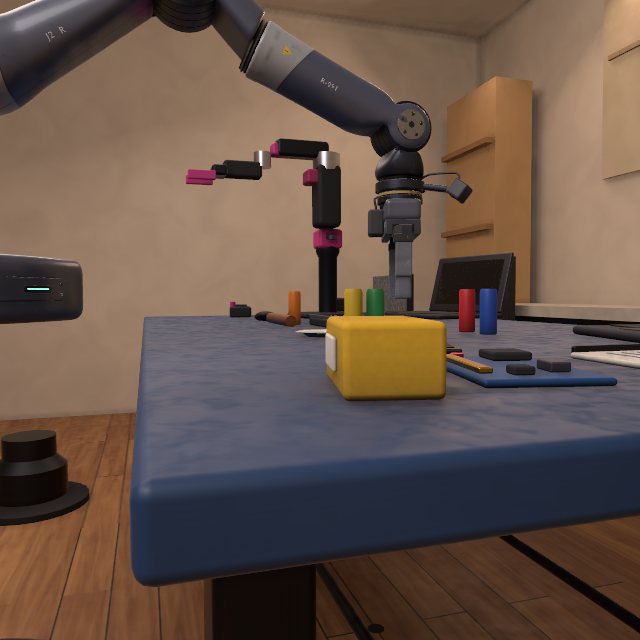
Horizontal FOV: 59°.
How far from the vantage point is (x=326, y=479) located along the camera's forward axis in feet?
0.883

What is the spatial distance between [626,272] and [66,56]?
345.7 centimetres

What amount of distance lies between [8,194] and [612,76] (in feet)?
12.869

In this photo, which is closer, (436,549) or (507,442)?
(507,442)

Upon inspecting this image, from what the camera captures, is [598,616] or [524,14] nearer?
[598,616]

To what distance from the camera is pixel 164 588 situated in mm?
1640

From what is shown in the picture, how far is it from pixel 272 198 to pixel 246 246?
1.382 ft

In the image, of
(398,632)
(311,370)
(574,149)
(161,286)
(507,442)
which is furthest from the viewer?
(161,286)

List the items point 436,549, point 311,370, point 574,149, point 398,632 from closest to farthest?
point 311,370, point 398,632, point 436,549, point 574,149

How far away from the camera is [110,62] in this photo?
398.1 cm

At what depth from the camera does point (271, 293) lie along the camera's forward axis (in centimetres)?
438.0

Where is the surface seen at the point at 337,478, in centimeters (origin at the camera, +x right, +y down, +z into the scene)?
(0.8, 7.5, 27.1)

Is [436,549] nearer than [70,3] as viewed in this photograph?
No

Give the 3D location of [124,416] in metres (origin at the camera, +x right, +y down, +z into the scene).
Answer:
(-1.368, 0.675, 3.991)

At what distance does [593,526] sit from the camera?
206.6 cm

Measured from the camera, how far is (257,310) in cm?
435.4

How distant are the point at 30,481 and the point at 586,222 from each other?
11.319ft

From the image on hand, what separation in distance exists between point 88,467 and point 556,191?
134.62 inches

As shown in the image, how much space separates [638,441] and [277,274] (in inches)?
162.05

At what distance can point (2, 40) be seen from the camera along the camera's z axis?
0.623 meters

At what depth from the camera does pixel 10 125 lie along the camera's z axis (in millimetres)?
3816

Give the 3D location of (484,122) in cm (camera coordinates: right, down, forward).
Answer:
(117.8, -141.4, 408.5)

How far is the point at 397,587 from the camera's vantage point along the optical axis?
1641mm
